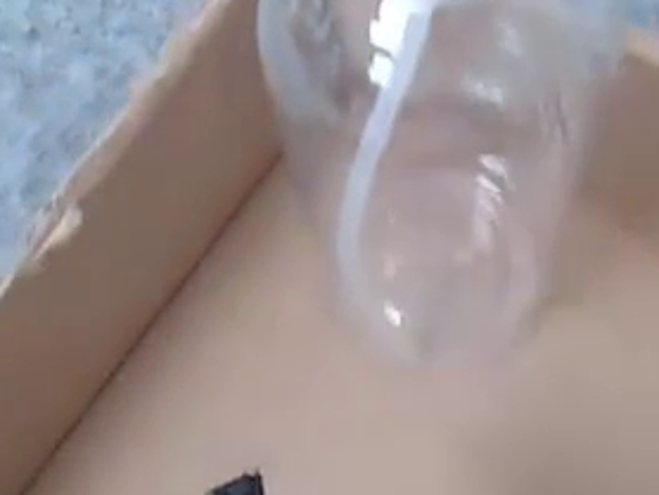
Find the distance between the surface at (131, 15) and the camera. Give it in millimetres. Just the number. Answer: 263
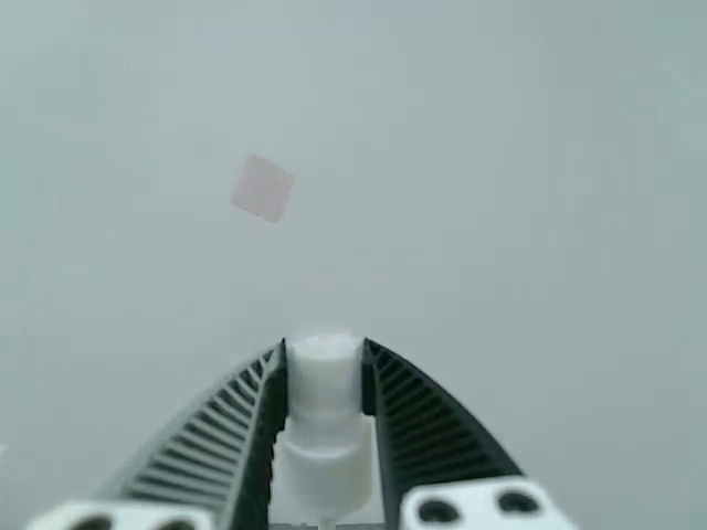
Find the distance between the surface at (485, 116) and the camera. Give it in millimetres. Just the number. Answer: 471
